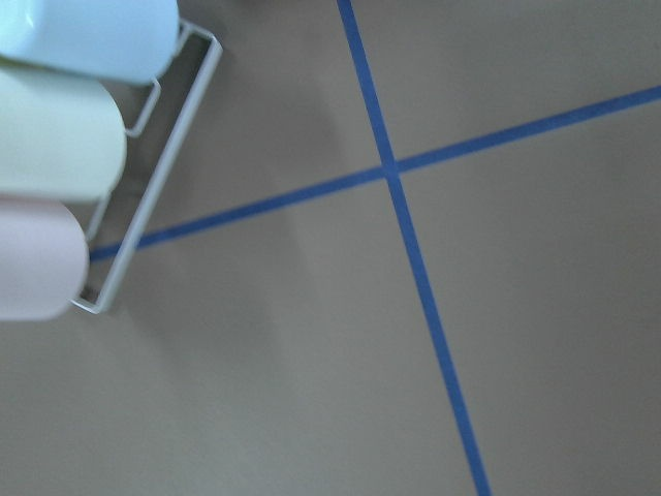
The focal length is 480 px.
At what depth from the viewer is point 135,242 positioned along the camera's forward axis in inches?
14.80

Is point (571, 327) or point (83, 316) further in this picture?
point (83, 316)

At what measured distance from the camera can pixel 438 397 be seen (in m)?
0.35

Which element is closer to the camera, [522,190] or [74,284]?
[74,284]

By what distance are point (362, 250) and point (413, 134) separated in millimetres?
94

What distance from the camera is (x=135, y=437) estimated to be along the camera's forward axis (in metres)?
0.38

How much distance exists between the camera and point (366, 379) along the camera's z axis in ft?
1.18

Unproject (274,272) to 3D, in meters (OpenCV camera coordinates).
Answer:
(-0.043, 0.016, 0.367)

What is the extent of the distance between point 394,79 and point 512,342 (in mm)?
213

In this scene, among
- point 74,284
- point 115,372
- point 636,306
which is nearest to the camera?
point 74,284

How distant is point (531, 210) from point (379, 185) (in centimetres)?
11.2

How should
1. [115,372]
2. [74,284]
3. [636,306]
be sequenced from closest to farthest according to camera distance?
1. [74,284]
2. [636,306]
3. [115,372]

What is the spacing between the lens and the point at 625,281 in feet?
1.12

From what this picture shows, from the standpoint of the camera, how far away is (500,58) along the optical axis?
1.155 ft

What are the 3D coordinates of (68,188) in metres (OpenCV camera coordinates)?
(-0.148, -0.035, 0.270)

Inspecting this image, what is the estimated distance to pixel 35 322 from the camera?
0.39 metres

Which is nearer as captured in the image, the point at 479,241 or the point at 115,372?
the point at 479,241

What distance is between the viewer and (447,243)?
35.5 cm

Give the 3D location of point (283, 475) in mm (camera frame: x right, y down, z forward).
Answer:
(-36, 171, 365)

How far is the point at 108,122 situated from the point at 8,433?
11.06 inches

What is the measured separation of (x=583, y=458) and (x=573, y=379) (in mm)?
57

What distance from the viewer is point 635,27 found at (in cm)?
34.3

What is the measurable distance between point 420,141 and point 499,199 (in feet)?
0.24
